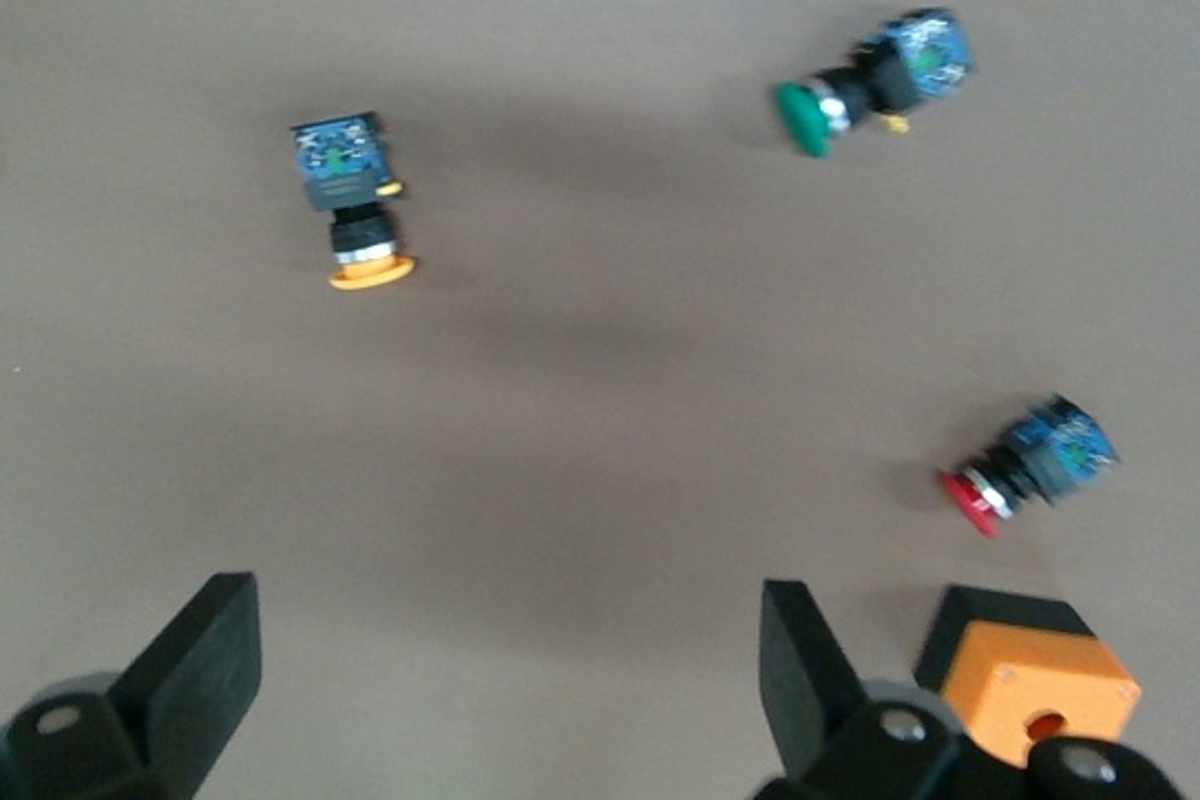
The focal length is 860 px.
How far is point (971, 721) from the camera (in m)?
0.448
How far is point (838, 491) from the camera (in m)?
0.468
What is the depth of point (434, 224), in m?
0.421
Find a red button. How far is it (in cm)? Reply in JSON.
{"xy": [1026, 465], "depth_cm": 43.8}
